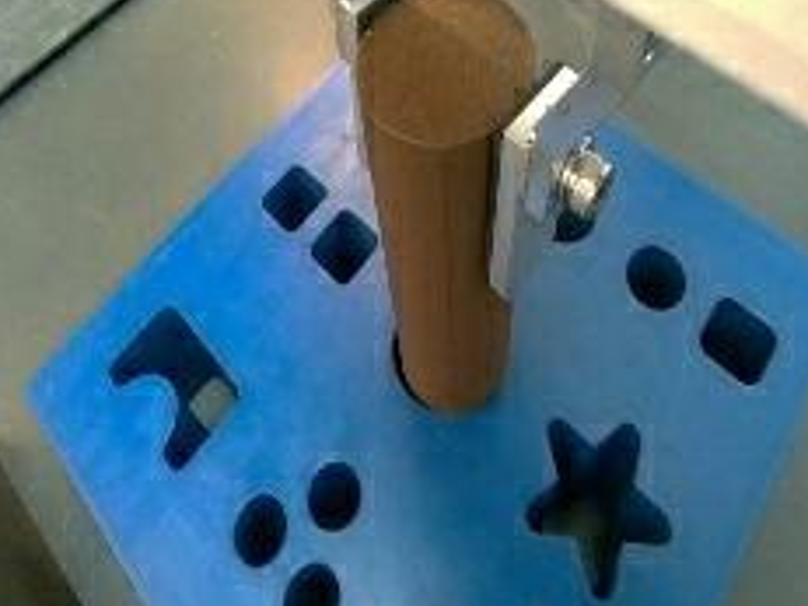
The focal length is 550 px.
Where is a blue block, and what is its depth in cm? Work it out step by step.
Pixel: (306, 551)
Edge pixels: (111, 302), (728, 575)
Size in pixels = sqrt((728 - 111)^2 + (575 - 302)^2) = 675 px
Real size: about 24.0 cm
Distance from the camera = focal length * real size / size in pixels = 550 * 24.0 / 675 = 19.6 cm
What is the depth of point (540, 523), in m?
0.20
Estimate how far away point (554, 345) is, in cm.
20.2
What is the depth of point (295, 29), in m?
0.37
